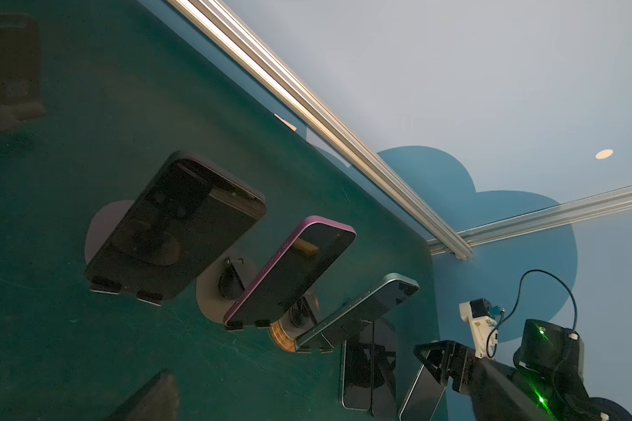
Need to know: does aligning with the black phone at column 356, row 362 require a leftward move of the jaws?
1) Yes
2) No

2)

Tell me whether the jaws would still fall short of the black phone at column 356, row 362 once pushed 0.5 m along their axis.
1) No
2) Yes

1)

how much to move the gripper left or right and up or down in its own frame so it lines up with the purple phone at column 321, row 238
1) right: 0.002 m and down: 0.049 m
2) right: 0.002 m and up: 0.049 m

1)

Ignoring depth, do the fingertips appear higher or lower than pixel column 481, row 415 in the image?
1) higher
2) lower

1)

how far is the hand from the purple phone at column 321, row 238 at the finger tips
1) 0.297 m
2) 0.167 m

2)

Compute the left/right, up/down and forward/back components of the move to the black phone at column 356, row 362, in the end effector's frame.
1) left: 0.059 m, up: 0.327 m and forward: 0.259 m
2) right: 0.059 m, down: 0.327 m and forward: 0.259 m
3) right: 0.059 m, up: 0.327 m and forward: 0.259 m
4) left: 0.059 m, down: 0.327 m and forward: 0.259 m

2)

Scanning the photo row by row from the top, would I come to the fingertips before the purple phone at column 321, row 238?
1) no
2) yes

1)

